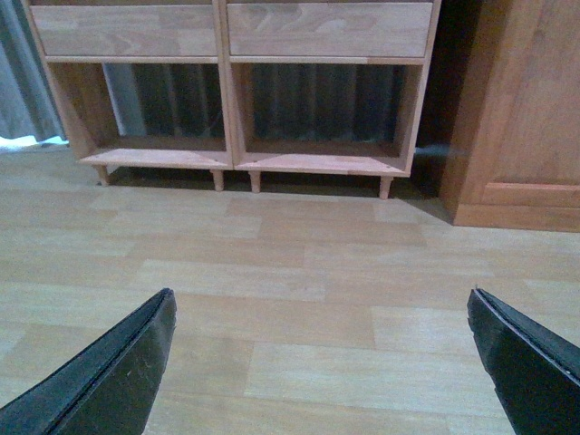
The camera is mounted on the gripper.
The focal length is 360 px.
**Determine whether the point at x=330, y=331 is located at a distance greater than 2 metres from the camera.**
no

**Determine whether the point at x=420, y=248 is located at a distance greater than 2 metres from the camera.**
no

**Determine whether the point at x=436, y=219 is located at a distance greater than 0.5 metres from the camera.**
yes

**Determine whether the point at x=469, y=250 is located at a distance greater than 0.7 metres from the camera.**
yes

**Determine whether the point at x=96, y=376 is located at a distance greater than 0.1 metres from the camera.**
no

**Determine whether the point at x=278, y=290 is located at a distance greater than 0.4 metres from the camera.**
yes

